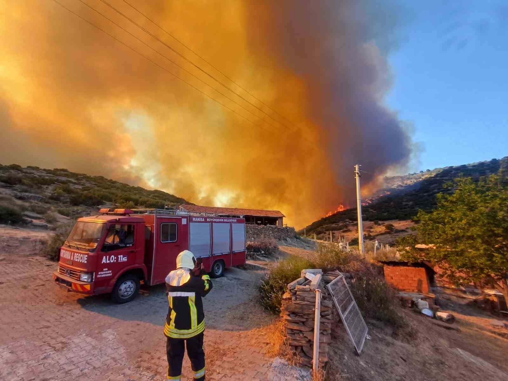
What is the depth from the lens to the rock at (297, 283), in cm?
494.5
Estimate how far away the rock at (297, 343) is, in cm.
434.0
